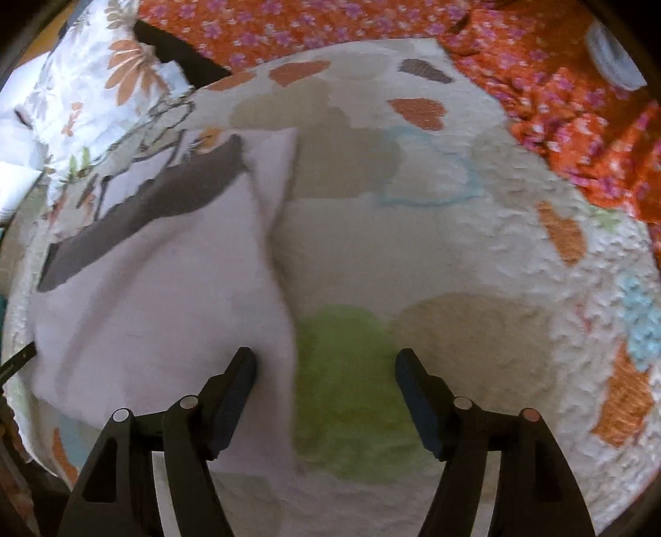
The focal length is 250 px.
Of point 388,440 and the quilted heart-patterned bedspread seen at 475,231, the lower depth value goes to point 388,440.
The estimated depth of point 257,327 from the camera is 132 millimeters.
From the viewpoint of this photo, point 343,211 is 165 millimeters away.
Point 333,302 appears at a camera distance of 142 millimeters.
